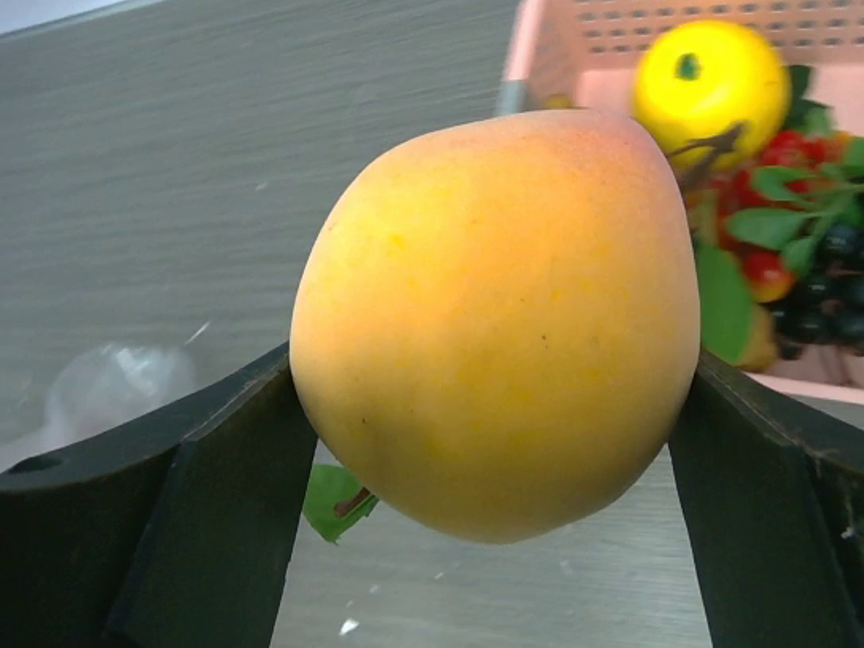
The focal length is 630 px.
Does the yellow round fruit seen at (712,75) stretch wider than 20 centimeters?
(a) Yes (b) No
=> b
Where along the depth axis is the yellow round fruit seen at (712,75), counting from the camera?
(a) 16.3 centimeters (b) 8.6 centimeters (c) 4.6 centimeters (d) 30.8 centimeters
=> d
